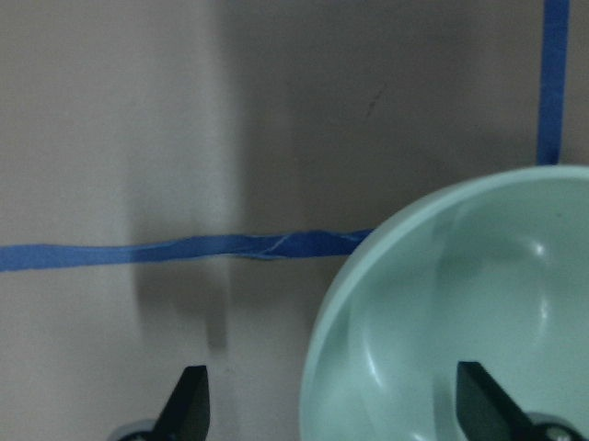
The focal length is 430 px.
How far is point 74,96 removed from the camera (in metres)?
0.15

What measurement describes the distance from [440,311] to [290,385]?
2.70 inches

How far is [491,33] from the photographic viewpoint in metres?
0.16

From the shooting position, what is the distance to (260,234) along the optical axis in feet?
0.54

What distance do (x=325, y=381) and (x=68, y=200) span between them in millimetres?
112

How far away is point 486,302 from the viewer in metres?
0.17

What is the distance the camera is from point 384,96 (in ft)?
0.52

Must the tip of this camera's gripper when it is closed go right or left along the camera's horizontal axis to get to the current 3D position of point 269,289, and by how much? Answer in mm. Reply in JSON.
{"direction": "left", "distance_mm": 23}

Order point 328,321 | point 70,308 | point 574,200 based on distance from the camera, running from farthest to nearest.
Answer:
point 70,308 > point 574,200 > point 328,321

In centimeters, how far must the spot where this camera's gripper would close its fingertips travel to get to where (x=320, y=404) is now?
2.9

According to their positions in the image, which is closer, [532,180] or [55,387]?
[532,180]

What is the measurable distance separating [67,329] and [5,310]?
0.02 metres

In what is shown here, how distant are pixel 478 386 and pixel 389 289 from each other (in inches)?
1.81

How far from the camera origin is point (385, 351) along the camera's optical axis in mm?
167

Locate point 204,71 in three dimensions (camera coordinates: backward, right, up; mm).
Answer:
(-151, -33, 54)

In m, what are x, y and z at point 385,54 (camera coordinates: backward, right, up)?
(-0.154, 0.032, 0.061)

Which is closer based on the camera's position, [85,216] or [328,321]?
[328,321]

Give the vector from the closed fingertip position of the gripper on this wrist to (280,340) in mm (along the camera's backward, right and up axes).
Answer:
(-14, -19, 9)

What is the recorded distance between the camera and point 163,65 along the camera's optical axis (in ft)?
0.49

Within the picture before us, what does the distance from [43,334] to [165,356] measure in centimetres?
4.8

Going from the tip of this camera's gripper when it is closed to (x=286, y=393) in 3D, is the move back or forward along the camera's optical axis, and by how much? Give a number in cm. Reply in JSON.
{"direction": "forward", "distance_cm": 1.9}

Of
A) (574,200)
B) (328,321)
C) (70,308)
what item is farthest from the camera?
(70,308)

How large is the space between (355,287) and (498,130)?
0.08 meters

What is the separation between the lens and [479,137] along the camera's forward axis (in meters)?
0.16

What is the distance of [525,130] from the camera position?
6.47 inches

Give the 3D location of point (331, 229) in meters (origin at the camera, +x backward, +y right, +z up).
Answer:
(-0.166, 0.014, -0.003)
